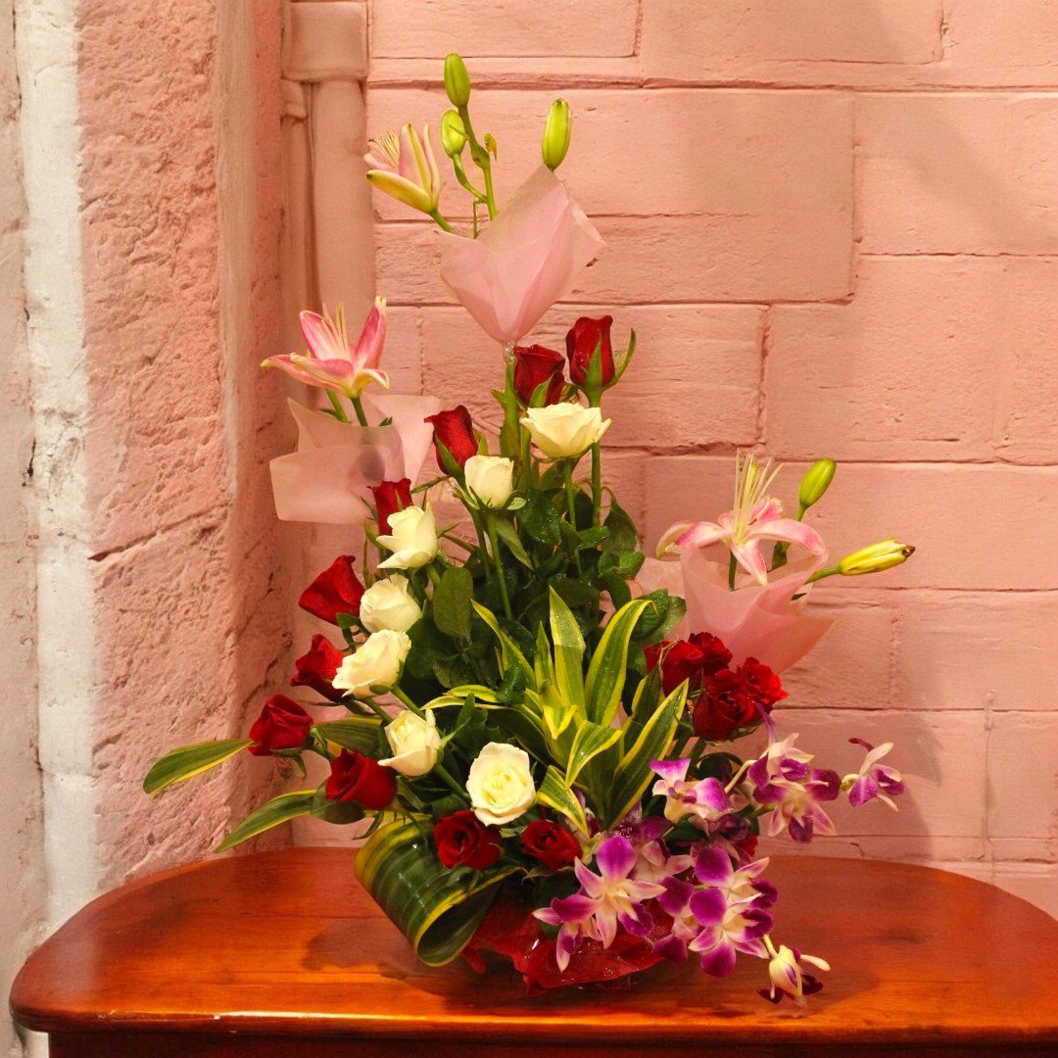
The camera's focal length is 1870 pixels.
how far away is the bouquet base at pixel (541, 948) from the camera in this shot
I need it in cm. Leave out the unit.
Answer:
144.7
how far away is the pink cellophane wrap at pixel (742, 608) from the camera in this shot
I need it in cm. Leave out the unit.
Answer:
155.4
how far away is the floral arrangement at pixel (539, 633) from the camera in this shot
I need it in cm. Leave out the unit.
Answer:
149.1
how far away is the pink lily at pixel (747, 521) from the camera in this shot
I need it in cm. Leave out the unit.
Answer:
157.4
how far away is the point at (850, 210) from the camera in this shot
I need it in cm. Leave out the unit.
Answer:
187.9
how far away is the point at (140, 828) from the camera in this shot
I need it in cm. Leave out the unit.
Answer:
170.0
